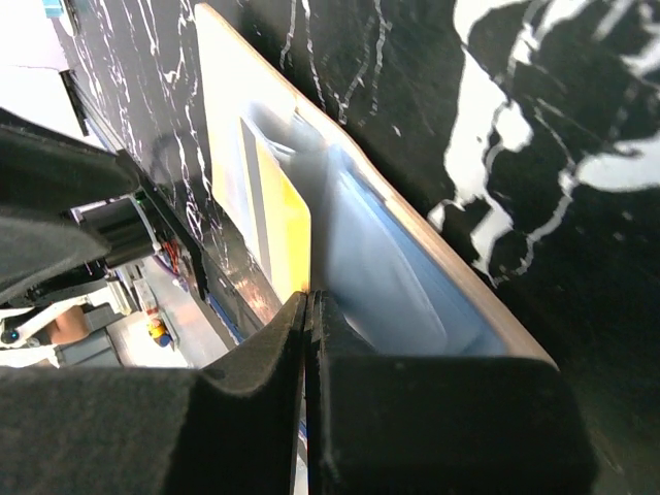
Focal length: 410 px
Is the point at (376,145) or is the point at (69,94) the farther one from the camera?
The point at (69,94) is the more distant one.
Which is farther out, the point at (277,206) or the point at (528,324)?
the point at (277,206)
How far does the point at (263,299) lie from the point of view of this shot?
I'd say 241 millimetres.
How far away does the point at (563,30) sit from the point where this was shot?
Roughly 64 millimetres from the viewpoint.
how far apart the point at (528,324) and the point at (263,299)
Close to 172 millimetres.
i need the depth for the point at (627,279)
Depth: 71 millimetres.
